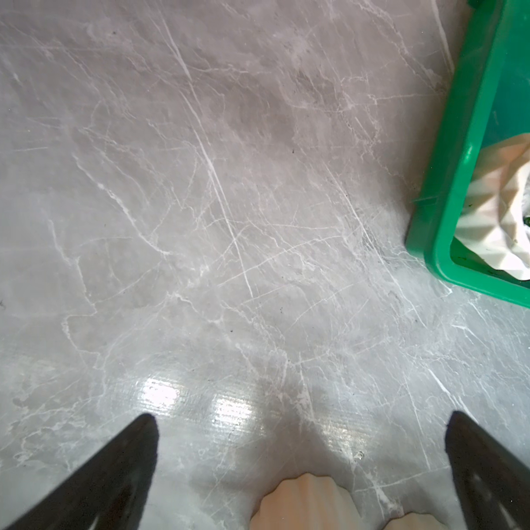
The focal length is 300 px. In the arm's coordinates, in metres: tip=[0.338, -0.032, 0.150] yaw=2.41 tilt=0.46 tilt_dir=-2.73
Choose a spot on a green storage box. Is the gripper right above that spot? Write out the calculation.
Green storage box: pixel (523, 36)
Going straight down, the gripper lands at: (268, 321)
Offset right in the picture ≈ 0.213 m
Offset up in the picture ≈ 0.217 m
Picture right, in the arm's axes = (cos(yaw), sin(yaw)) = (cos(2.41), sin(2.41)) = (-0.744, 0.668)
Picture up, in the arm's axes = (-sin(yaw), cos(yaw)) = (-0.668, -0.744)
Move = offset right × picture right + offset up × picture up = 0.213 × (-0.744, 0.668) + 0.217 × (-0.668, -0.744) = (-0.303, -0.019) m
Target = tip + move = (0.338, -0.032) + (-0.303, -0.019) = (0.035, -0.051) m
Length of the move = √((-0.303)² + (-0.019)²) = 0.304 m
Lined up (within 0.02 m)? 0.304 ≥ 0.02, so no
